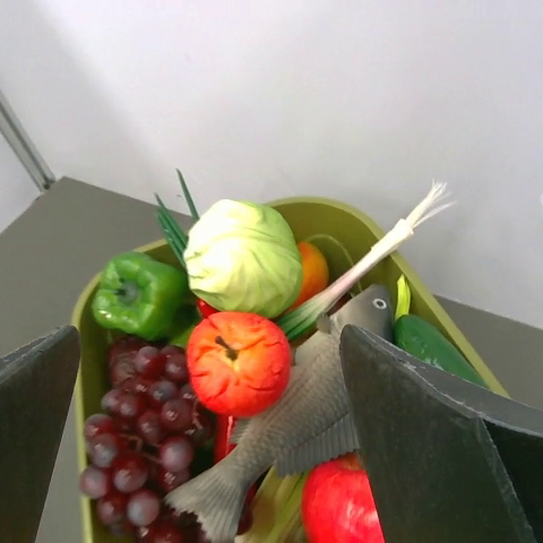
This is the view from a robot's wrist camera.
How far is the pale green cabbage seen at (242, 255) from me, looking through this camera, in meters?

0.318 meters

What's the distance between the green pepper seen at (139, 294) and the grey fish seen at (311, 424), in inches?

6.7 inches

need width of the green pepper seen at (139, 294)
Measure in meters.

0.073 meters

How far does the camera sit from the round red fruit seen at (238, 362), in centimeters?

25.6 centimeters

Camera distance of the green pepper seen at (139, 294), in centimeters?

36.6 centimeters

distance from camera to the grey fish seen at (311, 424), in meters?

0.276 meters

